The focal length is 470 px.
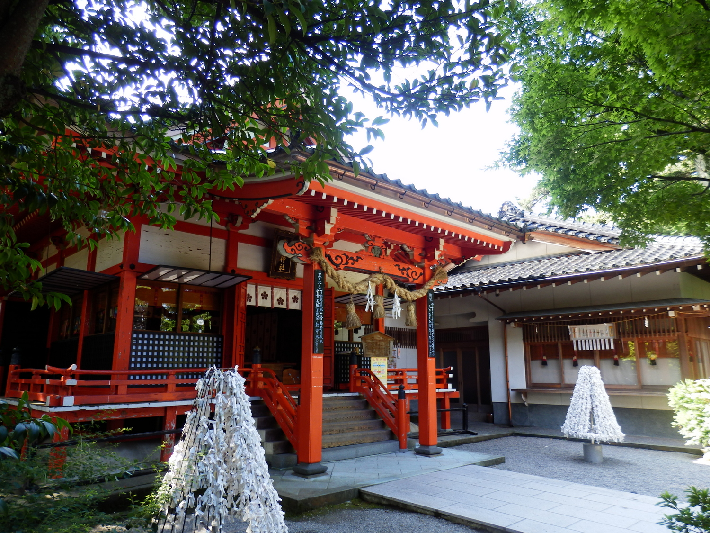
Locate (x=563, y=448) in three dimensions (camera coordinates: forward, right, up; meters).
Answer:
(9.95, 4.36, -3.81)

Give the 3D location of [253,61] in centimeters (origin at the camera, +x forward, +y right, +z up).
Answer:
(346, -74, 149)

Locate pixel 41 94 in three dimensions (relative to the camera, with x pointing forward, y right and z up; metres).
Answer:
(2.99, -1.98, 1.09)

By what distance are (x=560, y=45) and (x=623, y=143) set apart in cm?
107

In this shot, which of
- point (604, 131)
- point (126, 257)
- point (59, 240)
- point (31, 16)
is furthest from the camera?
point (59, 240)

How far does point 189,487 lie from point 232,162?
2586 millimetres

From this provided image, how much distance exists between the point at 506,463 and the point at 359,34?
763 cm

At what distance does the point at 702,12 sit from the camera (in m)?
2.92

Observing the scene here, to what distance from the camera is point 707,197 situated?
3957 millimetres

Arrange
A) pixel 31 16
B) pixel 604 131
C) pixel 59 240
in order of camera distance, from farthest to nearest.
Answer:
pixel 59 240 → pixel 604 131 → pixel 31 16

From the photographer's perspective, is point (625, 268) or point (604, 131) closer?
point (604, 131)

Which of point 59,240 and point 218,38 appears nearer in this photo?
point 218,38

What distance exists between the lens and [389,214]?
7422 mm

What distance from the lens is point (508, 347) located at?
1315cm

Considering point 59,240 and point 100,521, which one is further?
point 59,240

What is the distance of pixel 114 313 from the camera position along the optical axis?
7.79 metres

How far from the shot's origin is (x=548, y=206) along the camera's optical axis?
4.70m

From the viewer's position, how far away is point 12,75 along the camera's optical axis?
2359 millimetres

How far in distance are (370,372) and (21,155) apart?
795cm

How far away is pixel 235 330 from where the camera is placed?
861cm

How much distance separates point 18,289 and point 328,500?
4.34 metres

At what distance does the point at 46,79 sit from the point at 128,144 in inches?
27.0

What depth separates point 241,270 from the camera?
881 cm
